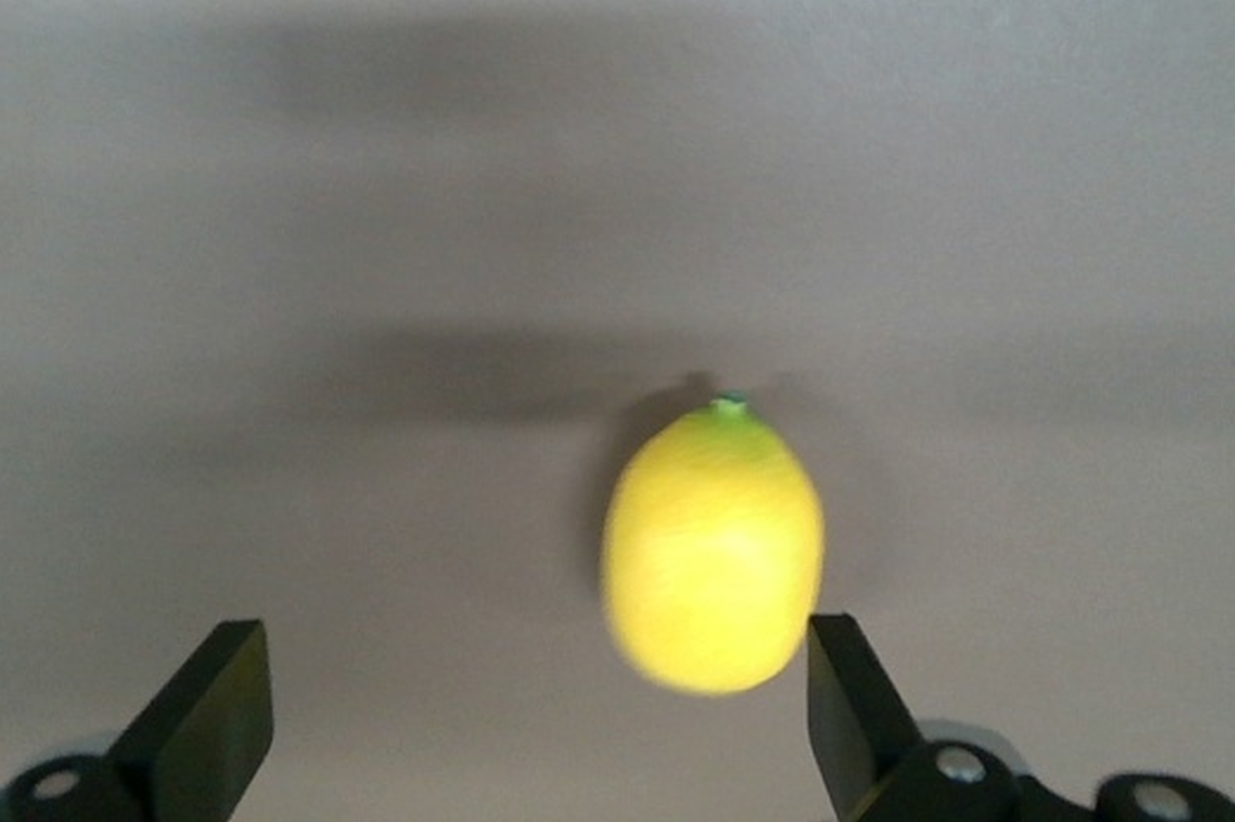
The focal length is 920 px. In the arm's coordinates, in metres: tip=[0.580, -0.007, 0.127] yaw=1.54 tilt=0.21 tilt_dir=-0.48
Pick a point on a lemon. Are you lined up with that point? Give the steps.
Lemon: pixel (714, 522)
Where the gripper would land: (598, 369)
Offset right in the picture ≈ 0.034 m
Offset up in the picture ≈ -0.021 m
Picture right, in the arm's axes = (cos(yaw), sin(yaw)) = (cos(1.54), sin(1.54)) = (0.031, 1.000)
Picture up, in the arm's axes = (-sin(yaw), cos(yaw)) = (-1.000, 0.031)
Move = offset right × picture right + offset up × picture up = 0.034 × (0.031, 1.000) + (-0.021) × (-1.000, 0.031) = (0.022, 0.033) m
New position = tip + move = (0.580, -0.007) + (0.022, 0.033) = (0.602, 0.026) m
Length of the move = √(0.022² + 0.033²) = 0.040 m
Lined up (within 0.02 m)? 0.040 ≥ 0.02, so no
